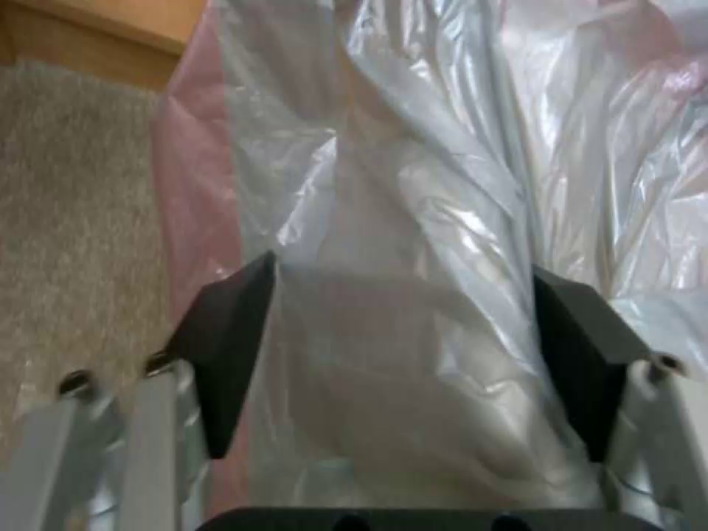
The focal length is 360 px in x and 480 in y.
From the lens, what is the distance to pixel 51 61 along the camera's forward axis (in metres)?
0.362

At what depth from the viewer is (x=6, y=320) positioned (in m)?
0.298

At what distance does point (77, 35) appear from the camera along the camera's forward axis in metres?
0.343

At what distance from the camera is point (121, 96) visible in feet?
1.256

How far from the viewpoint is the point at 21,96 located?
0.348 metres

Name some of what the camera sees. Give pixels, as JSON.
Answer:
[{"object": "garbage bag", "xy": [413, 222]}]

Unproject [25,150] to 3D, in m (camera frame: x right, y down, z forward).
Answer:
(-0.312, -0.082, 0.338)

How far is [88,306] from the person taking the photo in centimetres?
32.6

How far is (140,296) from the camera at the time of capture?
344mm

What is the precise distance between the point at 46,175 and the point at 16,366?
136 mm

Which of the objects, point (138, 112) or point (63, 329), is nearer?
point (63, 329)

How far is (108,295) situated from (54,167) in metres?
0.110

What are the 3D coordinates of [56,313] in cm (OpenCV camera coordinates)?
(-26.2, 3.1, 31.4)

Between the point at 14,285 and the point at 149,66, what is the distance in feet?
0.647

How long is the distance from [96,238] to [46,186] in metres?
0.057

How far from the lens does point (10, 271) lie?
309mm
